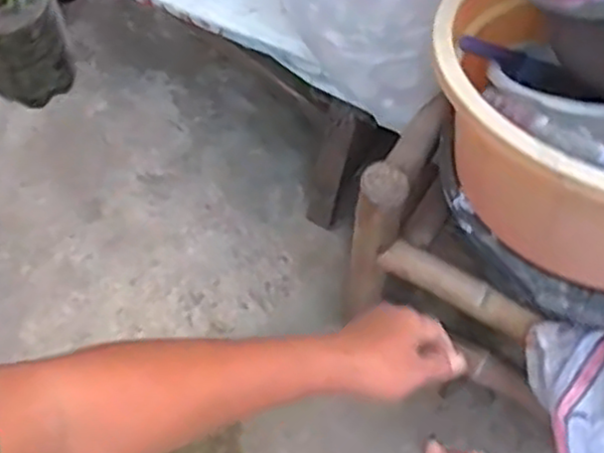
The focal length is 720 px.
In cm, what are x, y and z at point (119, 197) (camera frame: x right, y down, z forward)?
(-40.4, -7.0, 157.5)

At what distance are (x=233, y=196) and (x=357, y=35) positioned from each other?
2.006 feet

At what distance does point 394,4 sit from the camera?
0.99 metres

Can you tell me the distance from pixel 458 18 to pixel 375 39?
14.5 cm

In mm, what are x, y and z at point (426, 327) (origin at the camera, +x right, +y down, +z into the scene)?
(94, 75, 567)

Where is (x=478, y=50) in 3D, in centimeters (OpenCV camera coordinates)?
(23.8, -24.3, 97.6)

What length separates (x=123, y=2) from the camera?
5.722ft

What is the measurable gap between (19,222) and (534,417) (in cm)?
111.8

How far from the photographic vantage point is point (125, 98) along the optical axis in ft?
5.63

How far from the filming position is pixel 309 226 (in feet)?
5.07

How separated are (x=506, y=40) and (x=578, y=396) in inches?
19.85

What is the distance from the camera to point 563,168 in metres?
0.73

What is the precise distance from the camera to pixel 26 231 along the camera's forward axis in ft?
5.03

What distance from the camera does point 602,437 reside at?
102.6 cm

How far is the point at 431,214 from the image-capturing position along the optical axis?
1.21 m

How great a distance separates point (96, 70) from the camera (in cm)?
178.5

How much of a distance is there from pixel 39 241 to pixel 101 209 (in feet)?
0.48

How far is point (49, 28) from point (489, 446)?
117.7 centimetres
